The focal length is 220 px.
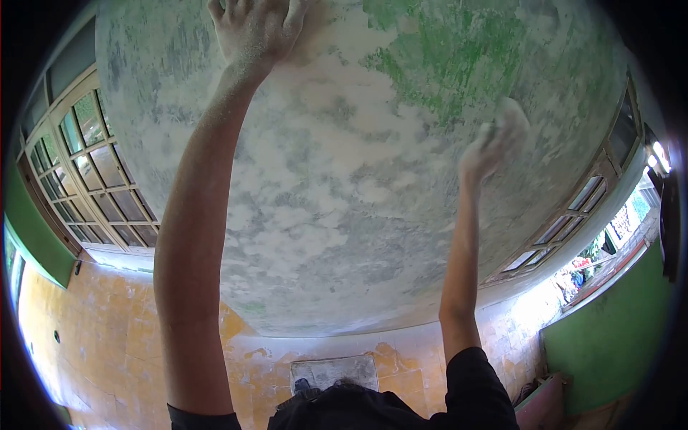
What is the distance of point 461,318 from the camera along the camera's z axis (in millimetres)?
318

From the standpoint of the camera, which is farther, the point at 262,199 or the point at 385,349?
the point at 385,349

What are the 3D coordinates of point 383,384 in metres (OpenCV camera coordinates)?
(0.338, 1.289, 1.423)

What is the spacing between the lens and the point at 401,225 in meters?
0.506

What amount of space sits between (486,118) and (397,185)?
21.4 cm

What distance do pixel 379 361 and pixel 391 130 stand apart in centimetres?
180.4

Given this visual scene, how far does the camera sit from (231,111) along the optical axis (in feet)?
0.535

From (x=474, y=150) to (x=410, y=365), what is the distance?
1.829 metres

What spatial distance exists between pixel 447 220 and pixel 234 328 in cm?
175.5

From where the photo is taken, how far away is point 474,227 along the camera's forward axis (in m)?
0.354

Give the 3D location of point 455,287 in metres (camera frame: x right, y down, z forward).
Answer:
(0.206, 0.112, 0.349)

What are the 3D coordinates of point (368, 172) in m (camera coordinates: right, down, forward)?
(0.045, -0.092, 0.370)

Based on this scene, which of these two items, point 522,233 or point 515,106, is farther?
point 522,233

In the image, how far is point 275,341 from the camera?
5.032 feet

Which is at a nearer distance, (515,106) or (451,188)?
(515,106)

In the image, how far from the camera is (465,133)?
1.019ft

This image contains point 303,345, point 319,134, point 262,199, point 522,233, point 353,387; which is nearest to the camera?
point 319,134

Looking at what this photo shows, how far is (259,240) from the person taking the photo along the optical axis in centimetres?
48.8

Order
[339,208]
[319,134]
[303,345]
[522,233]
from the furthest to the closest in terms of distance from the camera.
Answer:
[303,345] > [522,233] > [339,208] > [319,134]

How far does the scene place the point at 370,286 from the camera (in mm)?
793

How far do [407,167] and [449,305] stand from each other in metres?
0.261

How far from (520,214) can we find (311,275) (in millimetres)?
698

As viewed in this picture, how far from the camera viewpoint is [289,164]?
1.108ft
